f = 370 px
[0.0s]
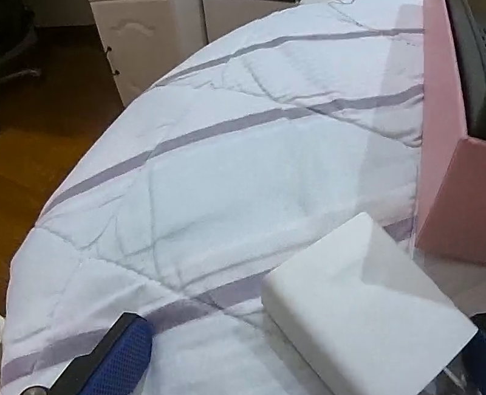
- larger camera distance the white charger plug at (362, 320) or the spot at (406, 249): The spot at (406, 249).
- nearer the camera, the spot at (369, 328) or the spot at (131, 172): The spot at (369, 328).
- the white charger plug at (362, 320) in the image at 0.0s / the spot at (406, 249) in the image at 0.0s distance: 4.1 cm.
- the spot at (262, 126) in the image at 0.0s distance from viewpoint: 15.8 cm.
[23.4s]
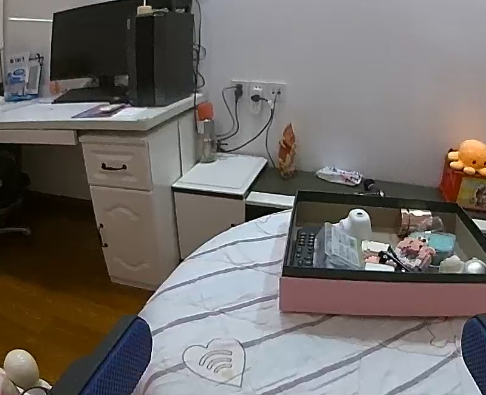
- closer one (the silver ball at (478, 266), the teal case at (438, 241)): The silver ball.
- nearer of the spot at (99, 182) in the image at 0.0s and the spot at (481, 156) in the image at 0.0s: The spot at (481, 156) in the image at 0.0s.
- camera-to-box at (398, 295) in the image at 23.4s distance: 38.6 cm.
